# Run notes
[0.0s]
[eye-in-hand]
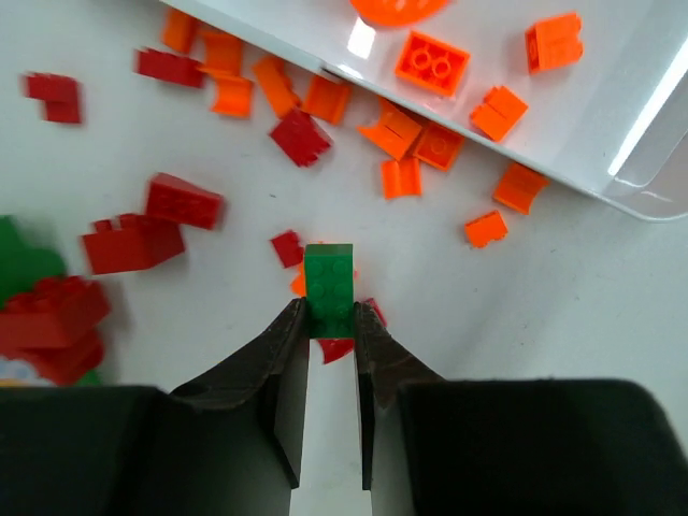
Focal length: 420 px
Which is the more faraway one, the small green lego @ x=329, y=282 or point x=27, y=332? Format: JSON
{"estimate": "point x=27, y=332"}
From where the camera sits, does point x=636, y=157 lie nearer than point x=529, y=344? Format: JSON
{"estimate": true}
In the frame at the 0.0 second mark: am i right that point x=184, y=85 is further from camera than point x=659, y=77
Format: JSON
{"estimate": true}
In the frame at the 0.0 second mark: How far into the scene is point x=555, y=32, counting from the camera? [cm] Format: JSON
{"estimate_cm": 14}
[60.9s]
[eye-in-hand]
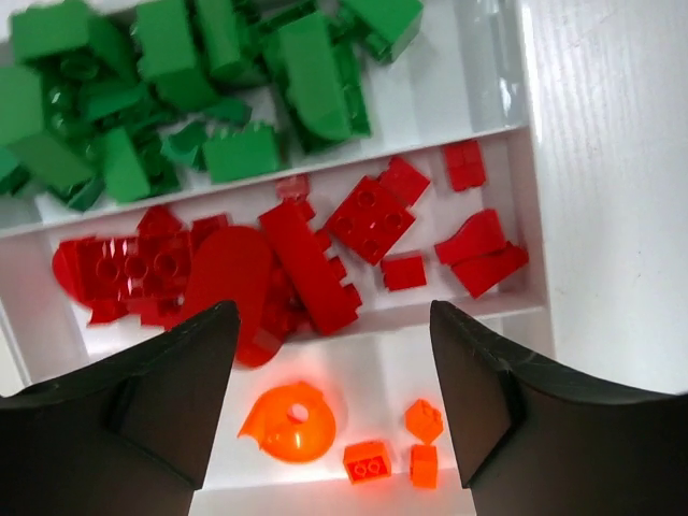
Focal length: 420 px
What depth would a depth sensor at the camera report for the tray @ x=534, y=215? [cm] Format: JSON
{"estimate_cm": 18}
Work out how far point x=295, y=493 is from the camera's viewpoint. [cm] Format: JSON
{"estimate_cm": 24}
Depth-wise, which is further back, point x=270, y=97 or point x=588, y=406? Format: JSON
{"estimate": "point x=270, y=97"}
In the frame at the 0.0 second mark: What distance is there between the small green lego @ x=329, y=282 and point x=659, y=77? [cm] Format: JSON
{"estimate_cm": 14}
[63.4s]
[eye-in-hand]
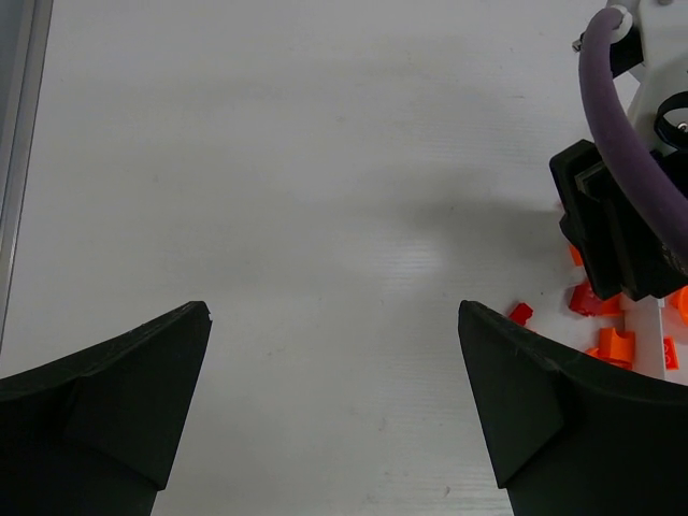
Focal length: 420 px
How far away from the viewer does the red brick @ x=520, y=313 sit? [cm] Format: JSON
{"estimate_cm": 31}
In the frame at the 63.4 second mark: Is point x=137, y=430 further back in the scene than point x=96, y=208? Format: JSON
{"estimate": false}
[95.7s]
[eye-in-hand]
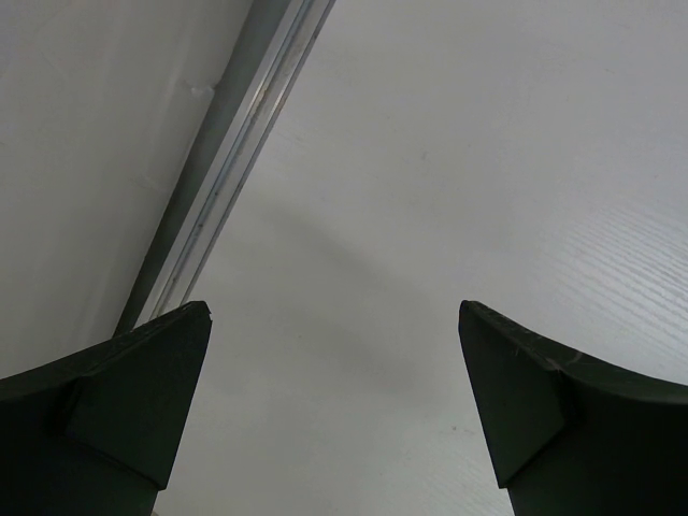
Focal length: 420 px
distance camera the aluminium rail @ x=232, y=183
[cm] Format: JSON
{"estimate_cm": 32}
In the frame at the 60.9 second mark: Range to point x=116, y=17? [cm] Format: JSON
{"estimate_cm": 17}
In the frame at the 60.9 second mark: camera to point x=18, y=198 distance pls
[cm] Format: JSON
{"estimate_cm": 21}
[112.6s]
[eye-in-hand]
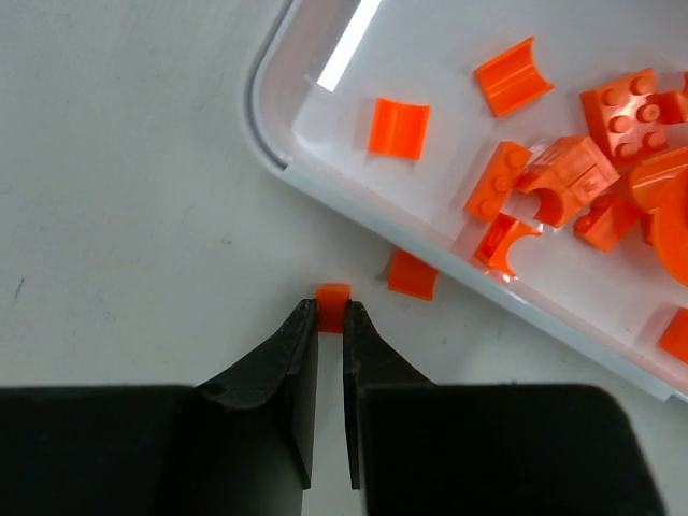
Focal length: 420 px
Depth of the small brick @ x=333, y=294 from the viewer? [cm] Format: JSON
{"estimate_cm": 15}
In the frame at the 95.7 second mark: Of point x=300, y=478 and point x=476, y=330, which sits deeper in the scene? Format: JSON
{"estimate": "point x=300, y=478"}
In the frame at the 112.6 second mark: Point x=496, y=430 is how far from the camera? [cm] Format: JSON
{"estimate_cm": 3}
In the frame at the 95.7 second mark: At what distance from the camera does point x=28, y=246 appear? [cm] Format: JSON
{"estimate_cm": 28}
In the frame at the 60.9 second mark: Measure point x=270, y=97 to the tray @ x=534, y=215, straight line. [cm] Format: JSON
{"estimate_cm": 14}
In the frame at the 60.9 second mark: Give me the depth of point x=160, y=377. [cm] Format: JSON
{"estimate_cm": 9}
